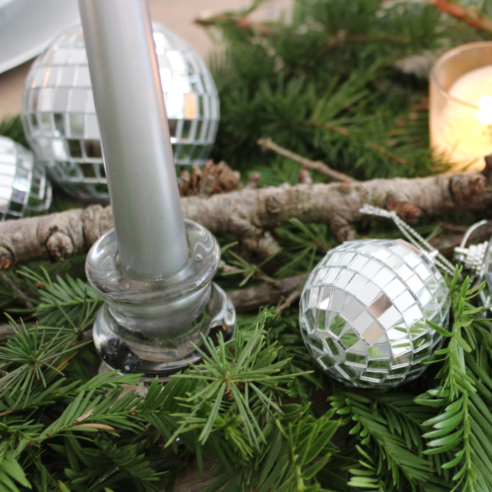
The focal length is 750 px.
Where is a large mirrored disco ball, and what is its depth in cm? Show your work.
Pixel: (78, 117)
Edge pixels: (23, 123), (217, 94)
Apparent size = √((217 - 23)² + (123 - 94)²) = 196 px
Real size ≈ 8.0 cm
Depth = focal length × real size / apparent size = 750 × 8.0 / 196 = 30.6 cm
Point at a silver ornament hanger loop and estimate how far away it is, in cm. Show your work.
Pixel: (412, 236)
Edge pixels: (366, 203), (454, 270)
Apparent size = √((454 - 366)² + (270 - 203)²) = 111 px
Real size ≈ 4.0 cm
Depth = focal length × real size / apparent size = 750 × 4.0 / 111 = 27.0 cm
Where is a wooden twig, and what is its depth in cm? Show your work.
Pixel: (304, 161)
Edge pixels: (257, 140), (356, 181)
Apparent size = √((356 - 257)² + (181 - 140)²) = 107 px
Real size ≈ 4.4 cm
Depth = focal length × real size / apparent size = 750 × 4.4 / 107 = 30.8 cm
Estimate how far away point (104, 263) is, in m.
0.23
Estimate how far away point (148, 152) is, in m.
0.20
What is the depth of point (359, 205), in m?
0.28
